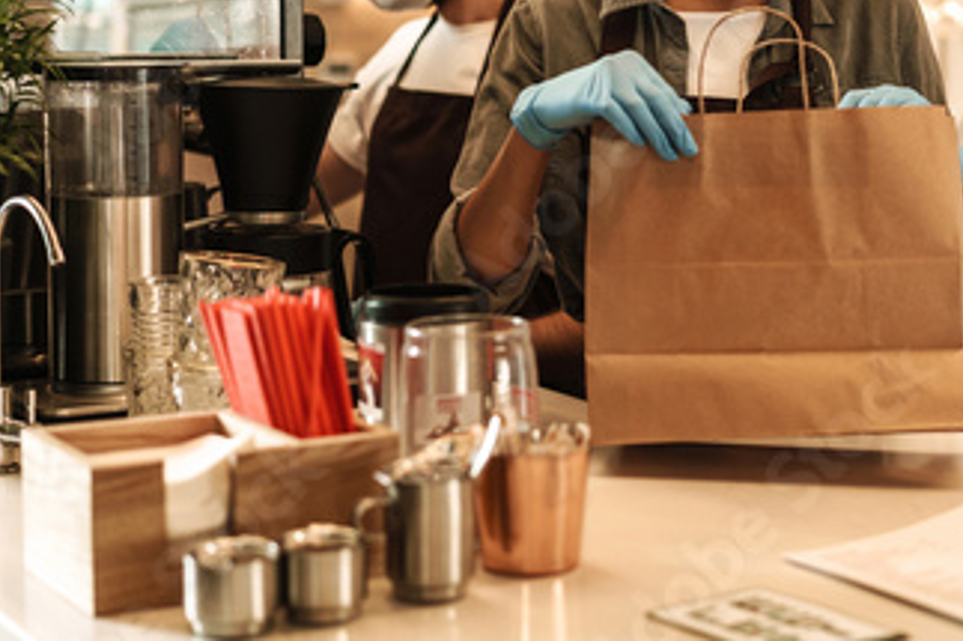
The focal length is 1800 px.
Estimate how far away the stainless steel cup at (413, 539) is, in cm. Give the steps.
Edges: (416, 458), (416, 604)
Real size ≈ 10.0 cm
Apparent size = 604 - 458 = 146 px
Distance = focal length * real size / apparent size = 1800 * 10.0 / 146 = 123.3 cm
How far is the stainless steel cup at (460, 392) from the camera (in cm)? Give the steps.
Edges: (398, 384), (538, 384)
Real size ≈ 10.7 cm
Apparent size = 538 - 398 = 140 px
Distance = focal length * real size / apparent size = 1800 * 10.7 / 140 = 137.6 cm
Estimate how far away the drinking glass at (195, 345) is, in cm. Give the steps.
Edges: (227, 252), (216, 409)
Real size ≈ 14.1 cm
Apparent size = sqrt((227 - 216)^2 + (409 - 252)^2) = 157 px
Distance = focal length * real size / apparent size = 1800 * 14.1 / 157 = 161.7 cm
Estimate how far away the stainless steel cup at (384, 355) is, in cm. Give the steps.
Edges: (464, 285), (367, 420)
Real size ≈ 13.7 cm
Apparent size = sqrt((464 - 367)^2 + (420 - 285)^2) = 166 px
Distance = focal length * real size / apparent size = 1800 * 13.7 / 166 = 148.6 cm
